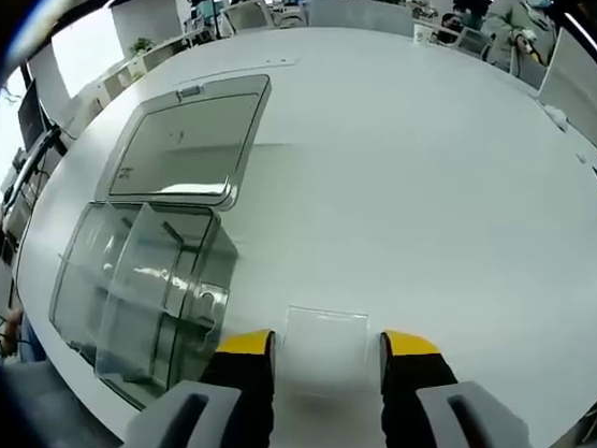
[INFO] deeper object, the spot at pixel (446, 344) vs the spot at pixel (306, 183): the spot at pixel (306, 183)
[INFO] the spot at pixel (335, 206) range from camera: 0.166 meters
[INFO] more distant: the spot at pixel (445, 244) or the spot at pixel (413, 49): the spot at pixel (413, 49)
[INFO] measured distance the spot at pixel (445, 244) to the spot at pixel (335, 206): 0.087 meters
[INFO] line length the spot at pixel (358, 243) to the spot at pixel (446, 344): 0.091 meters
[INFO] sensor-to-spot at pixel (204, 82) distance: 0.379 meters
